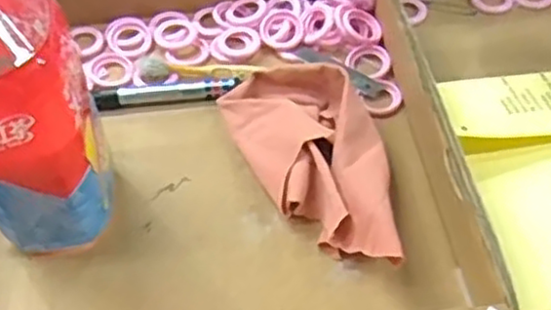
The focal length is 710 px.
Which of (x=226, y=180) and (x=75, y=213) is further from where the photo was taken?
(x=226, y=180)

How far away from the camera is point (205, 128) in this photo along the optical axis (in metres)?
0.56

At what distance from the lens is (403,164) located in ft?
1.77

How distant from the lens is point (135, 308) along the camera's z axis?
18.16 inches

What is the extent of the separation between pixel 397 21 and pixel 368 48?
0.146 feet

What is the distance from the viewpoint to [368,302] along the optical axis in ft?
1.51

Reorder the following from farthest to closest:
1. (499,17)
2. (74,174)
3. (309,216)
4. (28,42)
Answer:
(499,17), (309,216), (74,174), (28,42)

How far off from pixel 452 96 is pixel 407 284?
0.16 m

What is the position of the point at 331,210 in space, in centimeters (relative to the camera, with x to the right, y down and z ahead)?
(3.8, 3.8, 48.6)

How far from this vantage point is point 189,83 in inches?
22.86

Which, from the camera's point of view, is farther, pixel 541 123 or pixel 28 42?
pixel 541 123

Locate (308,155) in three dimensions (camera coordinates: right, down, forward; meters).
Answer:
(0.024, 0.000, 0.506)

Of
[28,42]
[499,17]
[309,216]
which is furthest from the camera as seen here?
[499,17]

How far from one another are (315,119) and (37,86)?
228 millimetres

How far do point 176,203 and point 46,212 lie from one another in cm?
9.8

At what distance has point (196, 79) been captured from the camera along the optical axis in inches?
23.18

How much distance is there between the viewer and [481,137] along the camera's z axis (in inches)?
20.58

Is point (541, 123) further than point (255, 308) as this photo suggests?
Yes

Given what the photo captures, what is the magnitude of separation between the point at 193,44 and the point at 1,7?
0.834 ft

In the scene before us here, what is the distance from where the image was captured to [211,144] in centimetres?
54.5

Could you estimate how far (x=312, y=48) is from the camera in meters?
0.61

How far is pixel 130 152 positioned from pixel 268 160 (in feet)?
0.36

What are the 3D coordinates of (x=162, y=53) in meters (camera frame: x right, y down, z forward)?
(-0.096, -0.087, 0.613)
